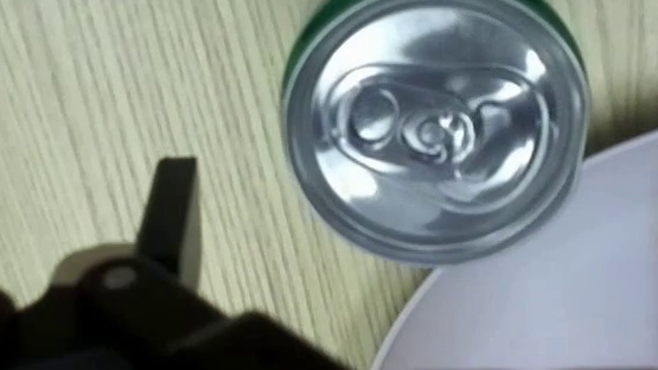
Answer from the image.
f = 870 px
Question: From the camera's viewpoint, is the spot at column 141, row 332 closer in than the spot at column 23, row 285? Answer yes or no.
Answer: yes

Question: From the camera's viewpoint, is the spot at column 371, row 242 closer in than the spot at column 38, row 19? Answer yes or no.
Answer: yes

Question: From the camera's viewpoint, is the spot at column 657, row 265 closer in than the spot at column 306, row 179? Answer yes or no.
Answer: no

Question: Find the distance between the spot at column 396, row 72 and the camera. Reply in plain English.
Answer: That's 155 millimetres.

